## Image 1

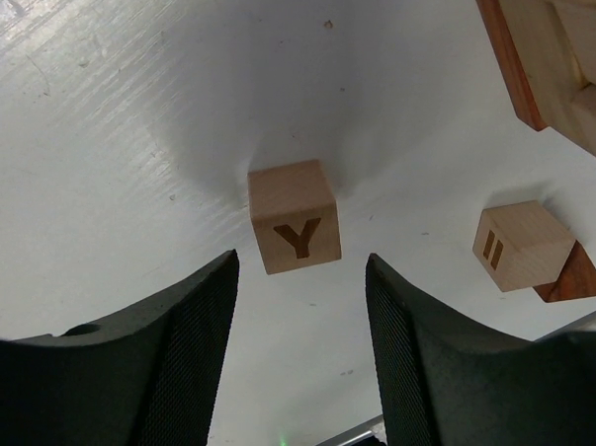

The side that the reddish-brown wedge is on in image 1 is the right.
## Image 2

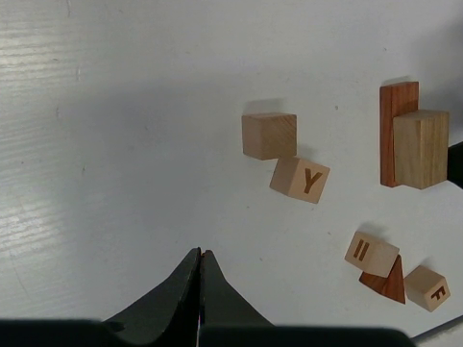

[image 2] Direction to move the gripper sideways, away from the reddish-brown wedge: left.
